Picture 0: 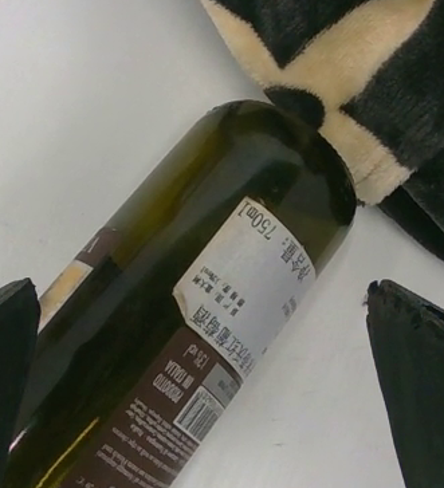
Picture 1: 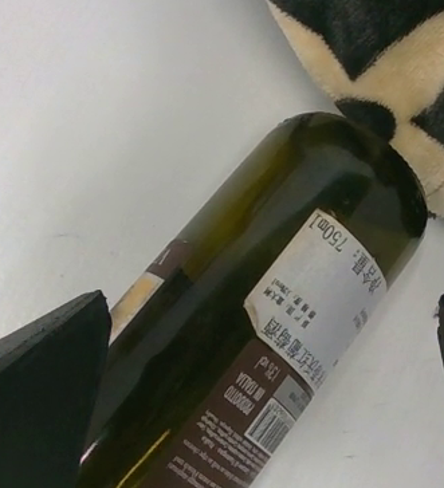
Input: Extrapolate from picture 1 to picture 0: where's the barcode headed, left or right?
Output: Left
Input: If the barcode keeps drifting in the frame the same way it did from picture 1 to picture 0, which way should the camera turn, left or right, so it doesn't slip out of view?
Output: Left
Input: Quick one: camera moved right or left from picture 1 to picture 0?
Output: Right
